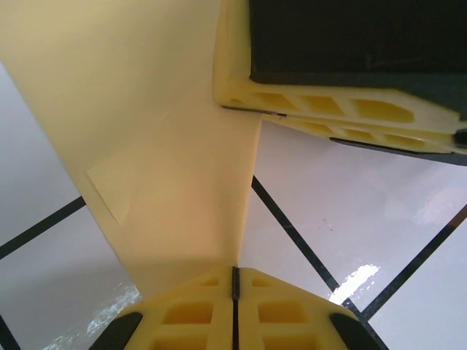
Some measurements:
- Which way is the yellow paper sheet at 101,69 from the fingertips, left or right, and how far?
- Left by 2.3 inches
- What's the forward offset of the yellow paper sheet at 101,69 from the fingertips along the tool axis?
- Around 2.4 inches
- Looking at the wrist feed, should the fingers be moved up or down to point at the yellow paper sheet at 101,69?
- Up
